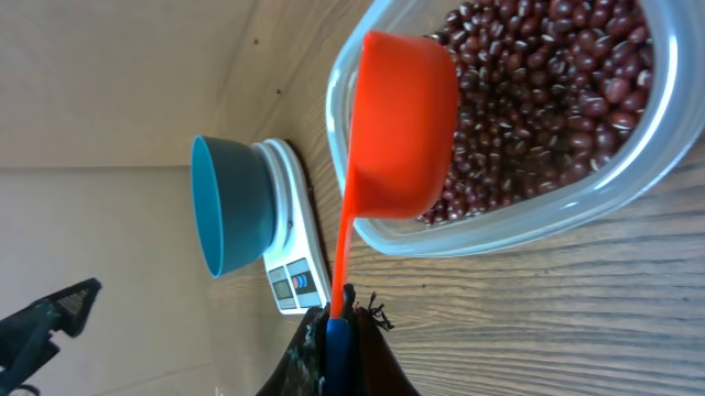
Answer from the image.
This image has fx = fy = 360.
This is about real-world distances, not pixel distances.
Straight-line distance, the spot at pixel (24, 249) to the spot at pixel (271, 186): 86.5 centimetres.
Compared with the spot at pixel (564, 234), the spot at pixel (344, 40) is farther from the lens by 15.2 centimetres.
Looking through the camera, the spot at pixel (131, 165) is about 101.3 centimetres away.
The real-world distance between the spot at pixel (564, 234) and the spot at pixel (131, 165) is approximately 111.5 centimetres.
The camera depth at the spot at pixel (24, 249) is 87.0 centimetres.
The distance from the spot at pixel (67, 62) to the spot at pixel (344, 40) is 50.3 centimetres.
The estimated depth of the spot at pixel (226, 91) from the camera is 68.7 centimetres.
